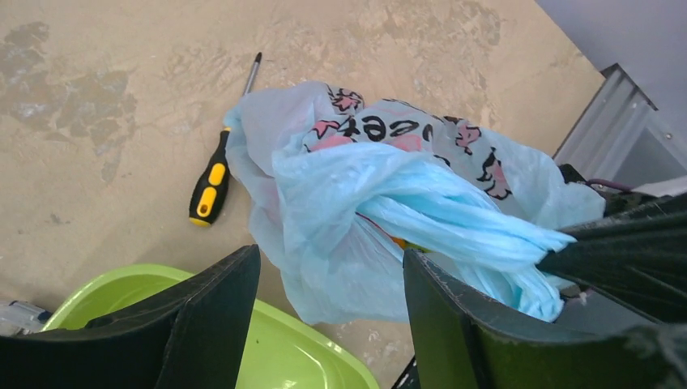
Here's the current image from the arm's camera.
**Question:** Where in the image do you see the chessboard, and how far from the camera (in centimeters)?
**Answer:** Chessboard not found

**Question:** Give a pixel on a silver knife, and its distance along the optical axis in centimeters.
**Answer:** Not in this picture

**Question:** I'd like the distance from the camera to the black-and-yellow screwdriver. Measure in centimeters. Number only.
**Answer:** 34.2

